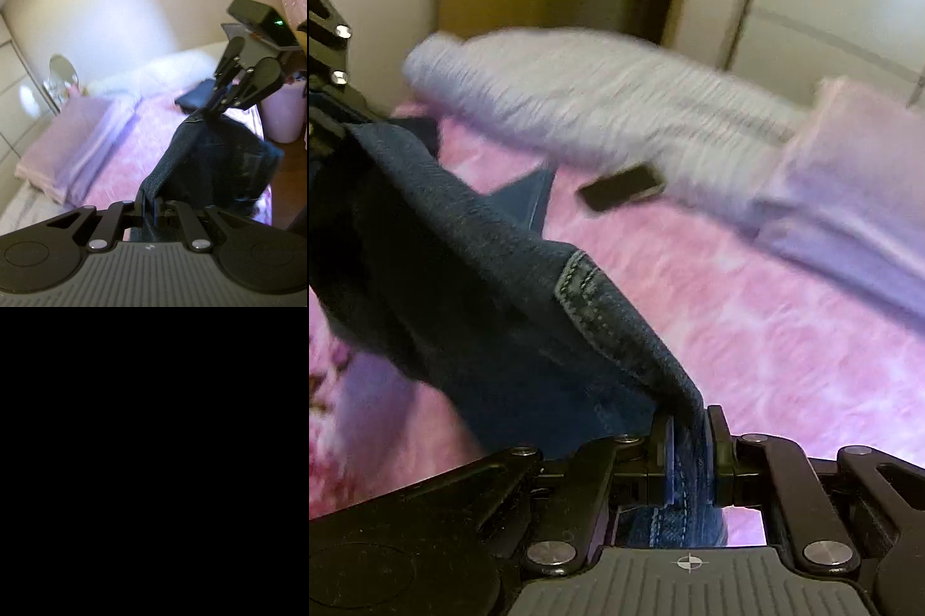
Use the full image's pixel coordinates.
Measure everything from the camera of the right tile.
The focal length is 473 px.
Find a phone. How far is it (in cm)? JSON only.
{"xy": [622, 187], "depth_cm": 86.4}
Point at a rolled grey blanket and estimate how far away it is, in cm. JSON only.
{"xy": [589, 101], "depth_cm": 93.2}
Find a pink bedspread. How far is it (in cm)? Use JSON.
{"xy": [817, 360], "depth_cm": 71.4}
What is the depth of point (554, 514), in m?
0.064
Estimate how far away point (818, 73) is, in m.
1.838
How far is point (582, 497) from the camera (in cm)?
6.9
